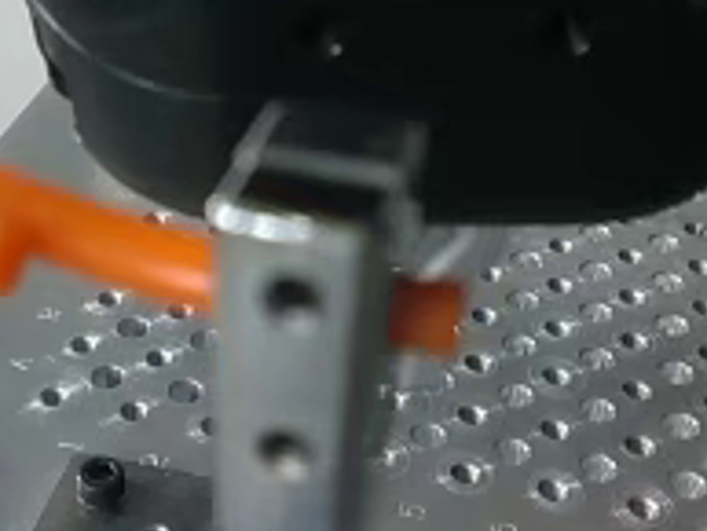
**Question:** Which one's nearer, the surface at (642, 298) or the surface at (642, 477)?
**Answer:** the surface at (642, 477)

**Question:** Tell me if the surface at (650, 448) is farther away than the surface at (42, 130). Write 1 for yes and 0 for no.
**Answer:** 0

**Question:** What's the distance to the surface at (130, 415) from the camera position in cm?
**Answer:** 26.7cm

**Question:** Between the surface at (642, 298) and the surface at (130, 415), what's the distance in cm?
**Answer:** 14.8cm

**Question:** what is distance between the surface at (690, 422) and the surface at (42, 130)
(in cm)
**Answer:** 22.2cm

**Question:** The surface at (650, 448) from the surface at (89, 448), distance in cm?
**Answer:** 13.4cm

**Question:** How far into the scene is the surface at (690, 422), counting from the camera in cm?
**Answer:** 28.0cm

**Question:** Need depth of the surface at (89, 448) from the camera. (in cm)
**Answer:** 25.4cm

